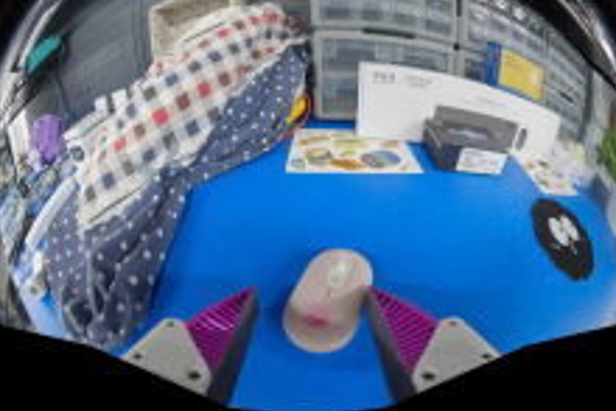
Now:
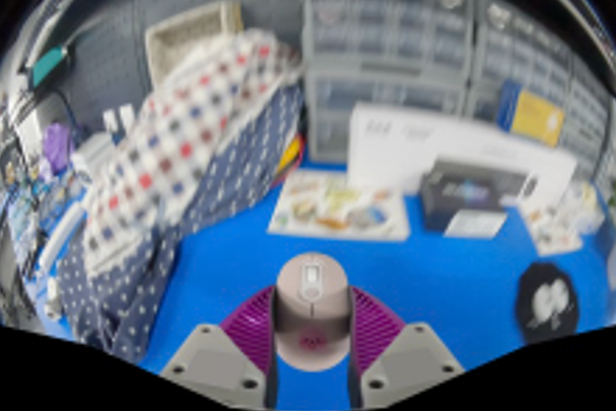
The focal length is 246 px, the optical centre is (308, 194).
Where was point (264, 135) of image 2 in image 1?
[277, 85]
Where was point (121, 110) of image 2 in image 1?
[114, 94]
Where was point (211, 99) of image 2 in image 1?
[229, 47]
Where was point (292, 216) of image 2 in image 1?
[307, 160]
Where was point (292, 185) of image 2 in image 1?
[301, 138]
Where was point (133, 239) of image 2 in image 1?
[137, 186]
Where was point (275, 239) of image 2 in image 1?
[294, 177]
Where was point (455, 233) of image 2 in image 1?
[463, 171]
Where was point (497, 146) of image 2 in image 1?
[487, 97]
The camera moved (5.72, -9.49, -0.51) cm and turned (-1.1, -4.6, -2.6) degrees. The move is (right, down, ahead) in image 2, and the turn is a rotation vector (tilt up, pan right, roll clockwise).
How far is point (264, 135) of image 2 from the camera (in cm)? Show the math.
In image 1: (277, 85)
Lens distortion: too large to triangulate
Estimated depth ≈ 37.9 cm
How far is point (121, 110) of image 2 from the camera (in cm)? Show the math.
In image 1: (114, 94)
Lens distortion: too large to triangulate
Estimated depth ≈ 69.0 cm
